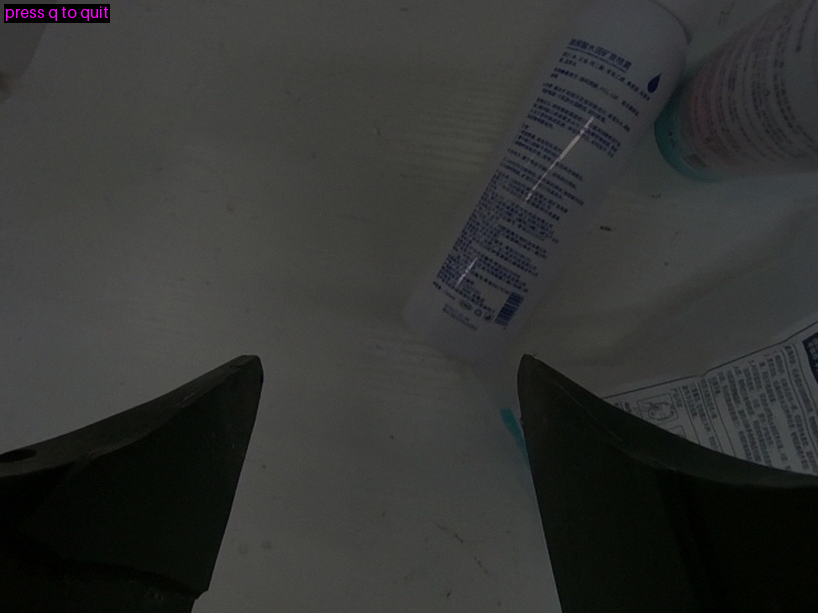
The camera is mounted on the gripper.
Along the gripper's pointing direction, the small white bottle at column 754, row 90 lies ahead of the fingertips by 0.031 metres.
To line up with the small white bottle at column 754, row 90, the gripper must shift right.
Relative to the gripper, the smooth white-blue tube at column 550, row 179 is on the right.
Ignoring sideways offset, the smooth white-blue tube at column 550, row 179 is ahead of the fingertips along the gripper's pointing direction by 0.054 metres.
